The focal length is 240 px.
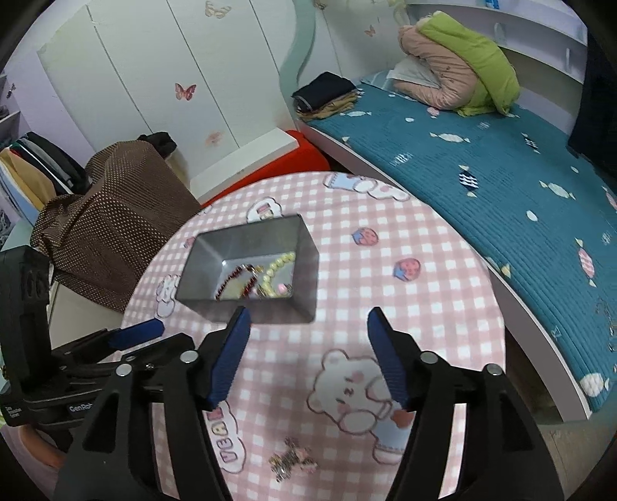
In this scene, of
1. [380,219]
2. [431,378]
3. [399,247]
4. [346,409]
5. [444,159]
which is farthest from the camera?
[444,159]

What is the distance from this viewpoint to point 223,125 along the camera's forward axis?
1170 mm

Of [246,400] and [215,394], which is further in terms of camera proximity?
[246,400]

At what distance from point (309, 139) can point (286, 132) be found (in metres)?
0.168

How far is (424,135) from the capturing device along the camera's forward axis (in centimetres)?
80.8

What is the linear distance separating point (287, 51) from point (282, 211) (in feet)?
4.088

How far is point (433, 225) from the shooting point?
0.846 feet

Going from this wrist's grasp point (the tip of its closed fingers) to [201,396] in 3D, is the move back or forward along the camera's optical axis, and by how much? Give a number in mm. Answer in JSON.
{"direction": "back", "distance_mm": 70}

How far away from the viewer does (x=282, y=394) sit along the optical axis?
0.203m

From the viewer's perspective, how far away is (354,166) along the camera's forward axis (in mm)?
967

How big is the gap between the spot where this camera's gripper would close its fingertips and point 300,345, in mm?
117

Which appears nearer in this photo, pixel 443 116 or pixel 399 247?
pixel 399 247

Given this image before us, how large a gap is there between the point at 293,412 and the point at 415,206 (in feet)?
0.907

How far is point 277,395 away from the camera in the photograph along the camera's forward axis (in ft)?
0.669

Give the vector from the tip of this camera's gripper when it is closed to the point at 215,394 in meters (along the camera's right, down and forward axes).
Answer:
(-0.032, 0.011, -0.064)

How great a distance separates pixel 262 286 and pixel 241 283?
0.031 metres

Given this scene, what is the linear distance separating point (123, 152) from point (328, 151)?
95.5 centimetres

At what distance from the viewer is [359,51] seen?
1109 millimetres

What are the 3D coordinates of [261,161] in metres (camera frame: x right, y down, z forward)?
(-0.231, -0.447, 1.124)

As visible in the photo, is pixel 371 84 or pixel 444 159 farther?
pixel 371 84

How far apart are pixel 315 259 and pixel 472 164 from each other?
75.5 centimetres

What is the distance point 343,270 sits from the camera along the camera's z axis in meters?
0.264

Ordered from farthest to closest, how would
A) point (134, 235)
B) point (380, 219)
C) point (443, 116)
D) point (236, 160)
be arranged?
point (236, 160) → point (443, 116) → point (134, 235) → point (380, 219)

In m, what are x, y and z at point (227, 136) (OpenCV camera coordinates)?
(-0.471, -0.668, 1.227)

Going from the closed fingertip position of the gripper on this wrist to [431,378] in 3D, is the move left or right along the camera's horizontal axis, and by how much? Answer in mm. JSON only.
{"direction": "right", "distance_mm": 39}

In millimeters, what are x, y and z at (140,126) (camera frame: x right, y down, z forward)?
(-916, -680, 930)

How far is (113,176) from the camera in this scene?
0.548m
